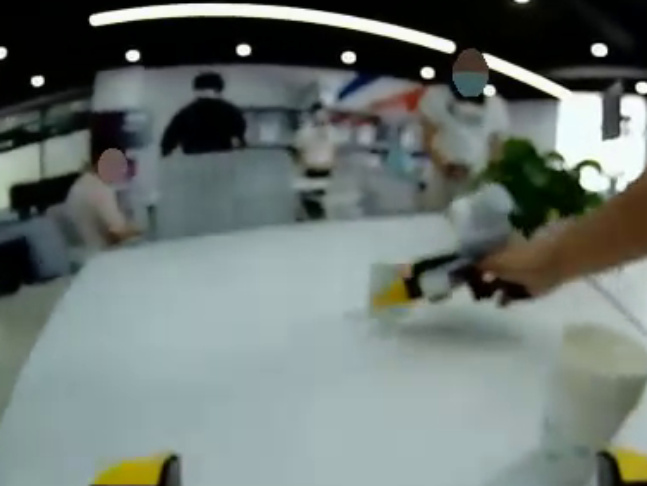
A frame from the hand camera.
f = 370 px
is the spot at pixel (427, 235) nearer to camera compared to the spot at pixel (167, 373)
Options: Yes | No
No
Tell me if the spot at pixel (362, 118) is beyond 10 meters from the camera.
Options: Yes | No
No
Need the farther of the spot at pixel (334, 324) and the spot at pixel (542, 116) from the camera.
Options: the spot at pixel (542, 116) | the spot at pixel (334, 324)
the spot at pixel (542, 116)
Which one's nearer, the spot at pixel (358, 100) or the spot at pixel (551, 18)?
Options: the spot at pixel (358, 100) | the spot at pixel (551, 18)
the spot at pixel (551, 18)
Report the point-to-point distance between the spot at pixel (427, 235) and the spot at pixel (542, 116).
Options: 4.2 meters | 6.0 meters
6.0 meters
distance from the spot at pixel (551, 18) to the spot at pixel (334, 324)?
Options: 2.8 meters | 4.4 meters
4.4 meters
